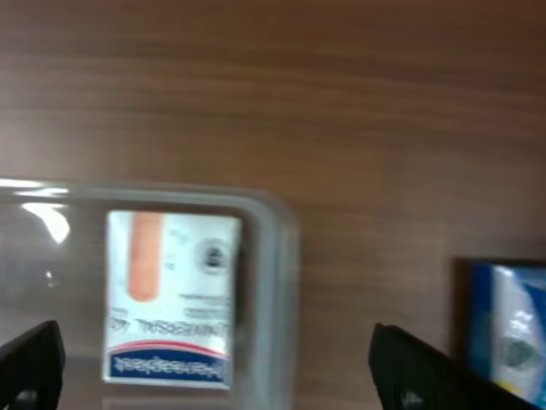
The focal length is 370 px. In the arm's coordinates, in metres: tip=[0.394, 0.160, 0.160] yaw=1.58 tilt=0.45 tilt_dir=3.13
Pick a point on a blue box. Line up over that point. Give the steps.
Blue box: at (531, 331)
Where the gripper would land: (225, 266)
Offset right in the image ~ 0.197 m
Offset up in the image ~ -0.044 m
Image right, in the arm's axes = (cos(yaw), sin(yaw)) = (cos(1.58), sin(1.58)) = (-0.009, 1.000)
Image up, in the arm's axes = (-sin(yaw), cos(yaw)) = (-1.000, -0.009)
Move = offset right * image right + offset up * image up = 0.197 * (-0.009, 1.000) + (-0.044) * (-1.000, -0.009) = (0.042, 0.197) m
New position = tip + move = (0.394, 0.160) + (0.042, 0.197) = (0.436, 0.357) m
Distance to move = sqrt(0.042**2 + 0.197**2) = 0.201 m
Lined up to begin with (within 0.02 m)? 0.201 >= 0.02, so no
